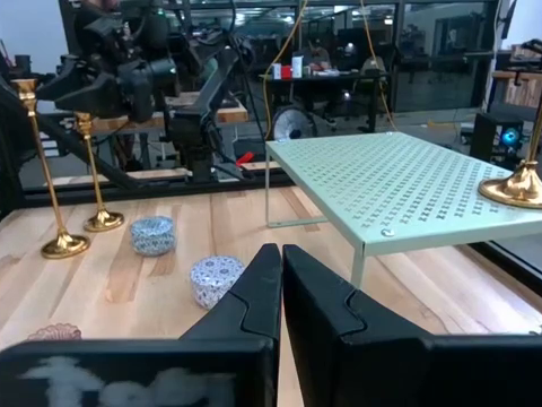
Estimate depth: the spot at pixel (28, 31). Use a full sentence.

The spot at pixel (28, 31) appears at a camera distance of 8.8 ft.

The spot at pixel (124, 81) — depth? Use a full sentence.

From where the picture was taken, the spot at pixel (124, 81) is about 1.5 ft away.

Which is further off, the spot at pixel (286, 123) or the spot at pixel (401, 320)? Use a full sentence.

Of the spot at pixel (286, 123) and the spot at pixel (401, 320), the more remote from the camera is the spot at pixel (286, 123).

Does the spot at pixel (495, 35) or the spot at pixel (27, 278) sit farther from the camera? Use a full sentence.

Between the spot at pixel (495, 35) and the spot at pixel (27, 278), the one lying at greater depth is the spot at pixel (495, 35).

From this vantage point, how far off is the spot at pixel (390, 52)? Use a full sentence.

From where the picture was taken, the spot at pixel (390, 52) is about 14.6 ft away.

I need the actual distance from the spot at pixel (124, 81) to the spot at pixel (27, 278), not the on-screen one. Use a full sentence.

The spot at pixel (124, 81) and the spot at pixel (27, 278) sit about 0.9 ft from each other.

